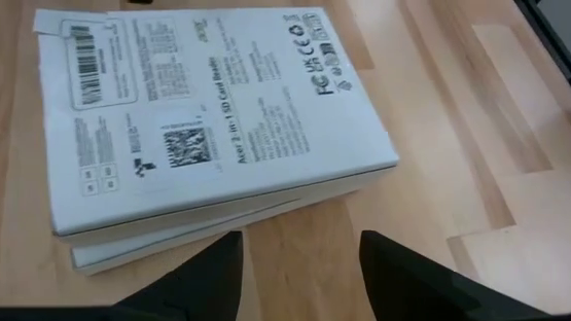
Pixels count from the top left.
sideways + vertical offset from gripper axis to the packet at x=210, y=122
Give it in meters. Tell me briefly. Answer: Shift 0.032 m left and 0.037 m up.
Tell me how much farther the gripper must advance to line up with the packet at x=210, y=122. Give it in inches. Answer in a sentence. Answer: The axial distance from the jaws to the packet at x=210, y=122 is 0.7 in.
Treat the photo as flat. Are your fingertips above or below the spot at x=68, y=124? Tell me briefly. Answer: The fingertips appear below the spot at x=68, y=124 in the photo.
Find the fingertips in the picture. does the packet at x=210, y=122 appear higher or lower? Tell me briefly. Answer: In the picture, the packet at x=210, y=122 appears higher than the fingertips.
